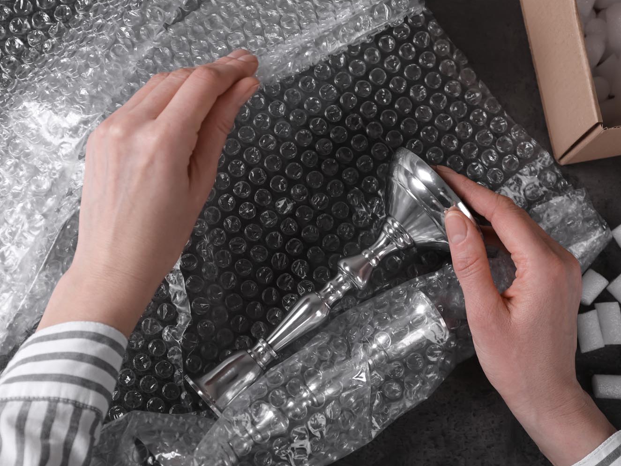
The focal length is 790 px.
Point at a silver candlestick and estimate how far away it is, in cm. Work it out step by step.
Location: (314, 308)
Endpoints: (208, 404), (443, 181)
Apparent size = √((443 − 208)² + (404 − 181)²) = 324 px
Actual size ≈ 22.1 cm
Distance from the camera = focal length × actual size / apparent size = 790 × 22.1 / 324 = 53.9 cm
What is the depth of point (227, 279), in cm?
54.7
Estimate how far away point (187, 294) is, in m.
0.54
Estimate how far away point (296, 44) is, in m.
0.57
